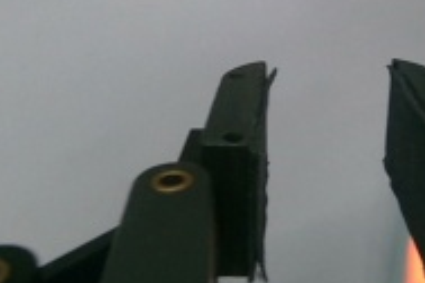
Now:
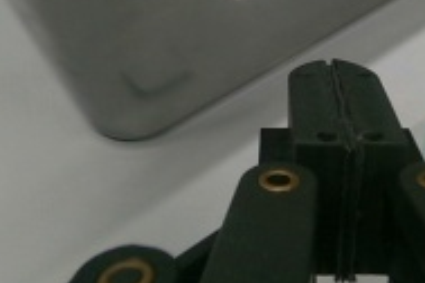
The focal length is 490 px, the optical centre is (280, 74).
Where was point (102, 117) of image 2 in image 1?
out of view
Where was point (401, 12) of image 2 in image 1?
out of view
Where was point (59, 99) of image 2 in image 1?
out of view
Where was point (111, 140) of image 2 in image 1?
out of view
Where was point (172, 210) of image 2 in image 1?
out of view
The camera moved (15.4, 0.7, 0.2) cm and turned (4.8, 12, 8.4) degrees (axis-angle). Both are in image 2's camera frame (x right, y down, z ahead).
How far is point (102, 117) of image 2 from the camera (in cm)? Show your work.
Match in image 1: out of view, so can't triangulate
Estimated depth: about 16.4 cm
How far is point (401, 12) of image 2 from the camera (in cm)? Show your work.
Match in image 1: out of view, so can't triangulate
Estimated depth: about 21.6 cm
